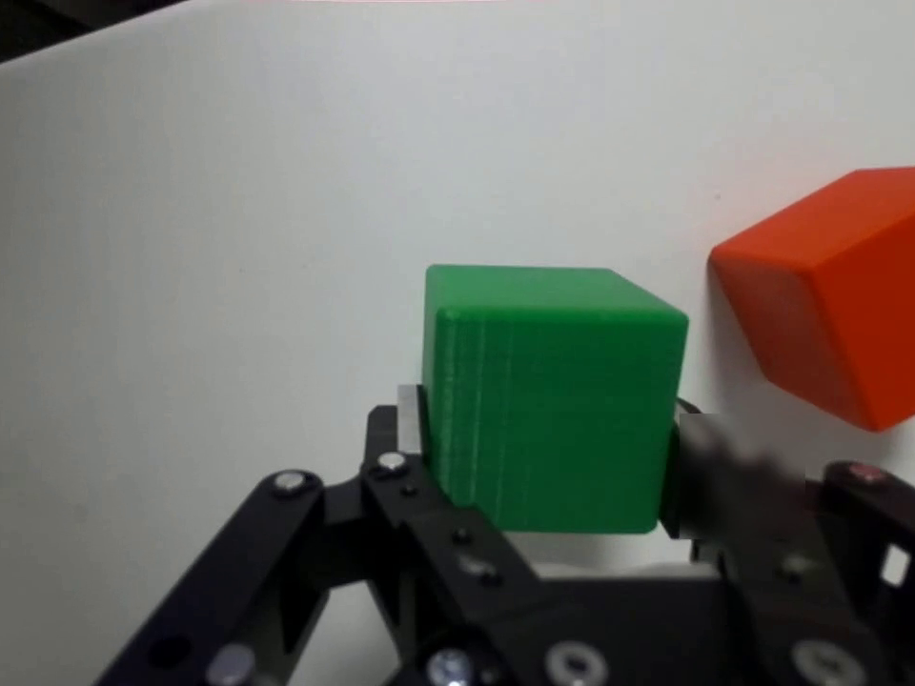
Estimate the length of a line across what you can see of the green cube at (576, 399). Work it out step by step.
Actual size ≈ 5.2 cm
Edge pixels: (426, 395), (673, 403)
Size in the image = sqrt((673 - 426)^2 + (403 - 395)^2) = 247 px
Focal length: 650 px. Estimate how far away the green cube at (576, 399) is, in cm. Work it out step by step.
Distance = focal length * actual size / size in the image = 650 * 5.2 / 247 = 13.7 cm
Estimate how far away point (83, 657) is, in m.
0.231
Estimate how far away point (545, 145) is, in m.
0.194
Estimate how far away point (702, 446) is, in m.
0.131
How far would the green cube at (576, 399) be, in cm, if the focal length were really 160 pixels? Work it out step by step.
Distance = focal length * actual size / size in the image = 160 * 5.2 / 247 = 3.4 cm
